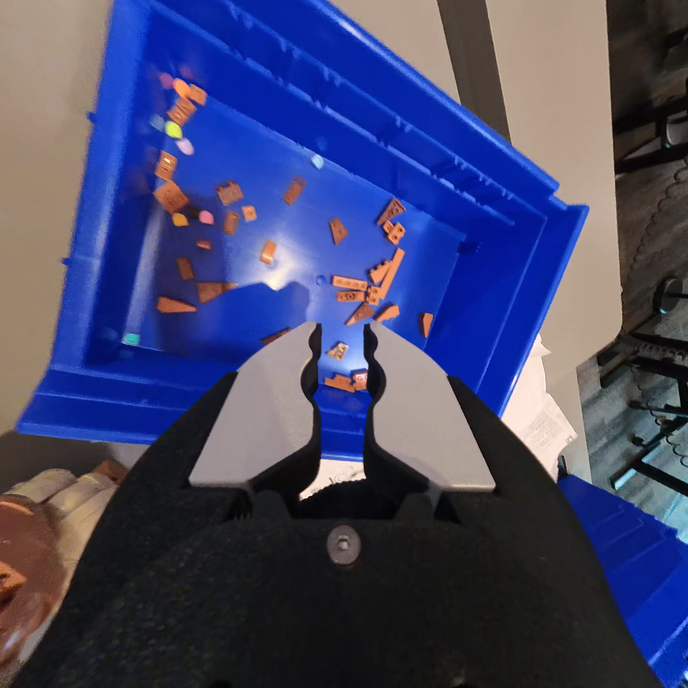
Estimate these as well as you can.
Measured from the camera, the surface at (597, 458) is 203 cm away.
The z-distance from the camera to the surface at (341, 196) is 24 cm.
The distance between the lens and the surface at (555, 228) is 22 cm.
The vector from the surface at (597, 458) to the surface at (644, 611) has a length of 219 cm.
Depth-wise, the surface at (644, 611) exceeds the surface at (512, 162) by 21 cm.
